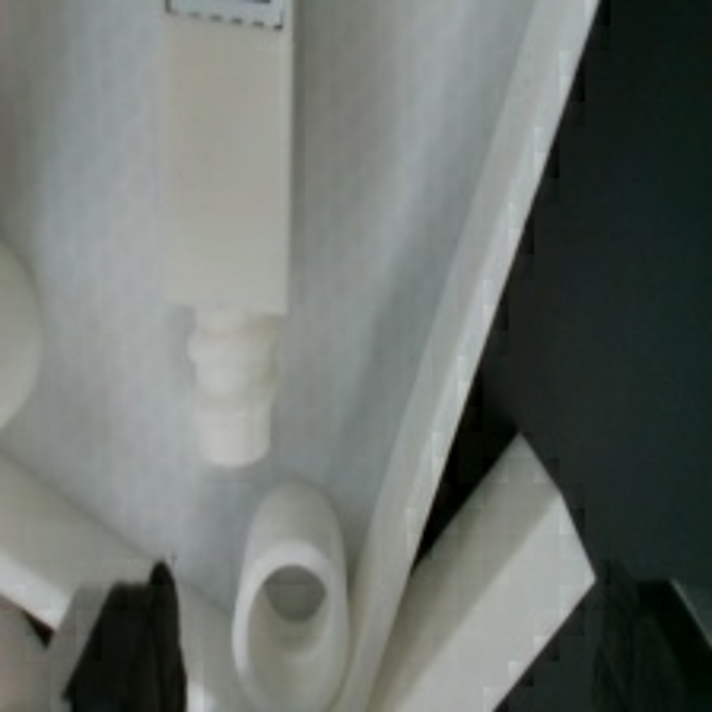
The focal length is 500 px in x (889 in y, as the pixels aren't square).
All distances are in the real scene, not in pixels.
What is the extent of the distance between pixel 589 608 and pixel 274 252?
5.43 inches

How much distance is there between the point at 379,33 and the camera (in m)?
0.15

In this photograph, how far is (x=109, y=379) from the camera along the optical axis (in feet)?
0.51

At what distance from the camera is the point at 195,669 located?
0.481 feet

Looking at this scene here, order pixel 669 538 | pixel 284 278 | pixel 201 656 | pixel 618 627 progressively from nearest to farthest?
pixel 618 627 → pixel 284 278 → pixel 201 656 → pixel 669 538

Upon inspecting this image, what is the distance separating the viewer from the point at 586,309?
16.6 cm

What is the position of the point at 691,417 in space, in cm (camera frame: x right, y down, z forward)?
(11.5, 1.3, 17.6)

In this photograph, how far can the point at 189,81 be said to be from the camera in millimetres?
115

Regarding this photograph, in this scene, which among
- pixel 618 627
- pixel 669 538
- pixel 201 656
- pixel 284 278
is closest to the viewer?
pixel 618 627

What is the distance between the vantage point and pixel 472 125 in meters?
0.15

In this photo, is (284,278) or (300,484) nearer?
(284,278)

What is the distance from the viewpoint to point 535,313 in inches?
6.49

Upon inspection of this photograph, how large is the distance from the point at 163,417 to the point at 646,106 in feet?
0.53

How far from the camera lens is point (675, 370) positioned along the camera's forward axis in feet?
0.57

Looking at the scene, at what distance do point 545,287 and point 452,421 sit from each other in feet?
0.17

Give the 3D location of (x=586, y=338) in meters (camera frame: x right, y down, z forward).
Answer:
(0.075, -0.002, 0.168)

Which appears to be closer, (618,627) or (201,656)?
(618,627)

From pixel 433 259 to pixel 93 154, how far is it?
0.333 ft

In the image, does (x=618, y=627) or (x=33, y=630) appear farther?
(x=33, y=630)

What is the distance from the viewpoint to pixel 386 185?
15.3 centimetres

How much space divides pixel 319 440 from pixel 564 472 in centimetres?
8.5

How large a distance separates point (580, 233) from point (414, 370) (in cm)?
5.9

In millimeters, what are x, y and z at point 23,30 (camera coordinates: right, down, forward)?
(-93, -50, 138)
